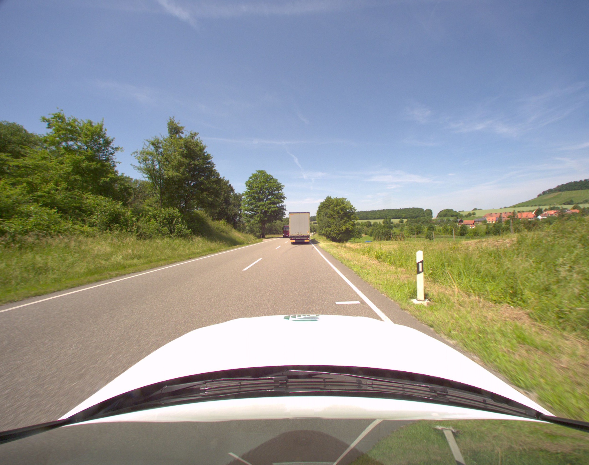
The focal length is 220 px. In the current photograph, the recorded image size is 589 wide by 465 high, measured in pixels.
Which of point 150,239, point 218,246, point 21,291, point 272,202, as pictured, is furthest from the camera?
point 272,202

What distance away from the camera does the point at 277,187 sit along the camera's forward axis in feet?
197

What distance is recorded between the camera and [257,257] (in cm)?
1358

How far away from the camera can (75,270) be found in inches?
341

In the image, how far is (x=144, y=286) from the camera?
6.41 meters

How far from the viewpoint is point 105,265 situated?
9865 mm

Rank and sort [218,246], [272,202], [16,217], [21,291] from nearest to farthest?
[21,291], [16,217], [218,246], [272,202]

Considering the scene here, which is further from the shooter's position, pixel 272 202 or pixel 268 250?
pixel 272 202

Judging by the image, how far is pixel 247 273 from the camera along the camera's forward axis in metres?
8.11

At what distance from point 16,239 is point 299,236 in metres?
20.8

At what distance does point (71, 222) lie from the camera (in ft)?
48.1

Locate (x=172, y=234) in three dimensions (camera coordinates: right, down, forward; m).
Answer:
(-12.12, 0.30, 21.11)

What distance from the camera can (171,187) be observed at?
79.7ft

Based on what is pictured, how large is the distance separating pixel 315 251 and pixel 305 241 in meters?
9.87

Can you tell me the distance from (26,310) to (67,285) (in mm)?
2170

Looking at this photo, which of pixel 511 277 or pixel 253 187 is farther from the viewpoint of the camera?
pixel 253 187

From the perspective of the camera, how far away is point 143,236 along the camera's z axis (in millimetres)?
17650

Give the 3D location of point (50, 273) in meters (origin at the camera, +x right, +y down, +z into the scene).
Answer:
(-9.38, 1.57, 8.33)

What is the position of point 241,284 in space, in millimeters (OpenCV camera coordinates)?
(-1658, 1533, 6433)

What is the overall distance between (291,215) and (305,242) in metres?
5.45

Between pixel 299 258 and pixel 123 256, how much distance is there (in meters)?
9.39

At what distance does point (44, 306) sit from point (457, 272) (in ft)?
32.4

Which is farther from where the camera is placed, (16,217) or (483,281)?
(16,217)
